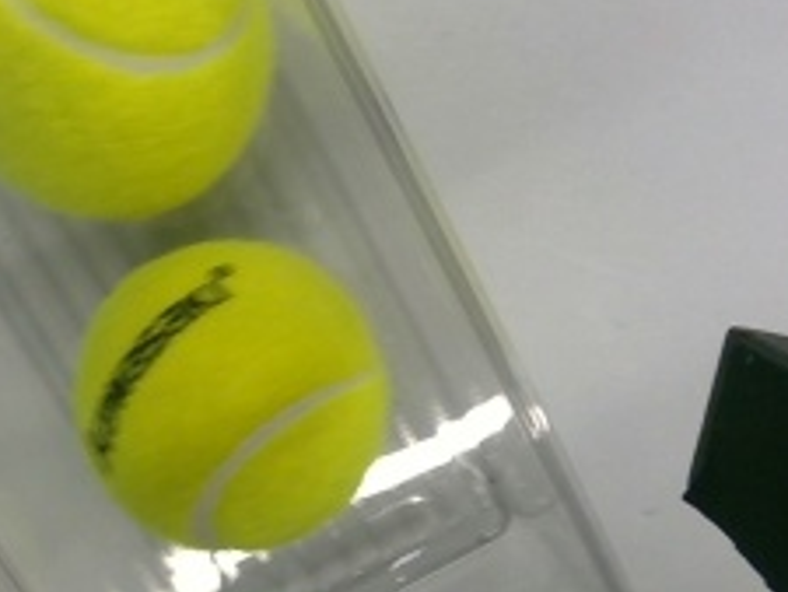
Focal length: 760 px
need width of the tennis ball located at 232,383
60 mm.
